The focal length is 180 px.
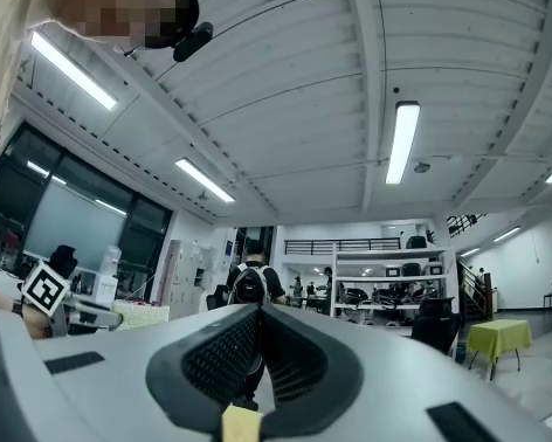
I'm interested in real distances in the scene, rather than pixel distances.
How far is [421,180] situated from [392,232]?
5626 mm

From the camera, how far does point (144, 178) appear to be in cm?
290.7

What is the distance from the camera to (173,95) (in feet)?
4.865

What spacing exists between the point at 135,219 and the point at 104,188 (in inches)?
34.81

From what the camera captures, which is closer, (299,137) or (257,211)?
(299,137)

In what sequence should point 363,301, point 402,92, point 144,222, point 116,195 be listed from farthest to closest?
point 144,222, point 116,195, point 363,301, point 402,92

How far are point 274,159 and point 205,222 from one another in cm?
284.8

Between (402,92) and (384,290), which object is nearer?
(402,92)

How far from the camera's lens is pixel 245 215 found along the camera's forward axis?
4.338 metres

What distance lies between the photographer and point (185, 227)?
3863 millimetres

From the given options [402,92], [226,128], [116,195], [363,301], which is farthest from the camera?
[116,195]

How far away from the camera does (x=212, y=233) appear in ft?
15.142

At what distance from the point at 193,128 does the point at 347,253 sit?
2844 mm

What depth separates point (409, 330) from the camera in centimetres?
208.2

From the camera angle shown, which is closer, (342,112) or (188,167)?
(342,112)

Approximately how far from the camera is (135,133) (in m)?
1.969

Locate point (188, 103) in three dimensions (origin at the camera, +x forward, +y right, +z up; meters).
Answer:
(1.598, -0.947, 1.304)

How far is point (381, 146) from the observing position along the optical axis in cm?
195.4

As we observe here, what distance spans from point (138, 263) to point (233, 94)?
3656 millimetres

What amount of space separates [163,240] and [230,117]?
324.3 centimetres

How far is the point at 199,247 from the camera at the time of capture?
12.190 feet

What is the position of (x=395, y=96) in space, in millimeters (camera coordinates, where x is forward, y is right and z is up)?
(1324, 1178, 1188)

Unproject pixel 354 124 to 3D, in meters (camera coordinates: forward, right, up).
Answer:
(1.733, 0.883, 1.057)
